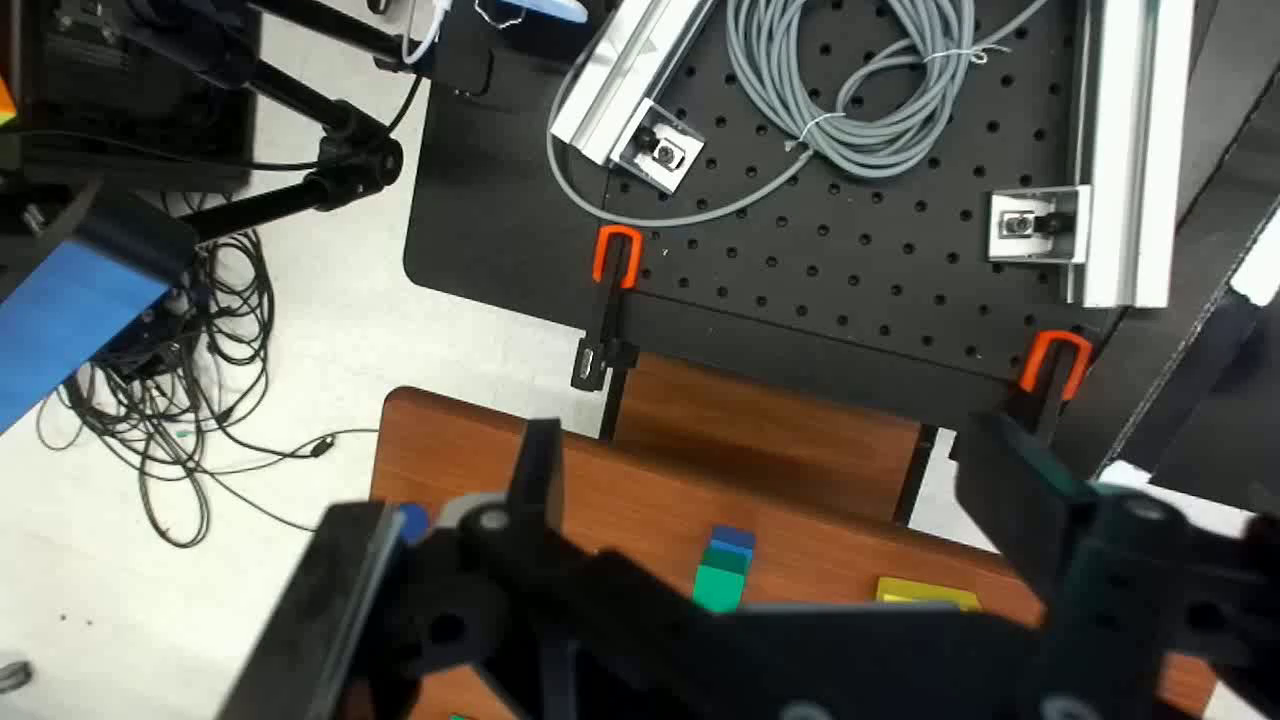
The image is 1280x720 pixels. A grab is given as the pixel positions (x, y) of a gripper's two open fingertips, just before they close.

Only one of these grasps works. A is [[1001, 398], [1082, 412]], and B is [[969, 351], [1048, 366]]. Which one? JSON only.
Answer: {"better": "A", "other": "finger_hits_object"}

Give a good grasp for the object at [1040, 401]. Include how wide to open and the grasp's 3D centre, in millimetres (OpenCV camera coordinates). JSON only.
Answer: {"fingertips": [[1004, 363], [1096, 389]], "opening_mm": 52, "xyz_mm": [243, 8, 438]}

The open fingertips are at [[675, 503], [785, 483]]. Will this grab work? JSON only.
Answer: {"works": false, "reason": "misses"}

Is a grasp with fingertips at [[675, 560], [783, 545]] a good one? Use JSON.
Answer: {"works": true}

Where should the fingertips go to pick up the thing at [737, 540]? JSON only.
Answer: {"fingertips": [[691, 546], [762, 573]]}

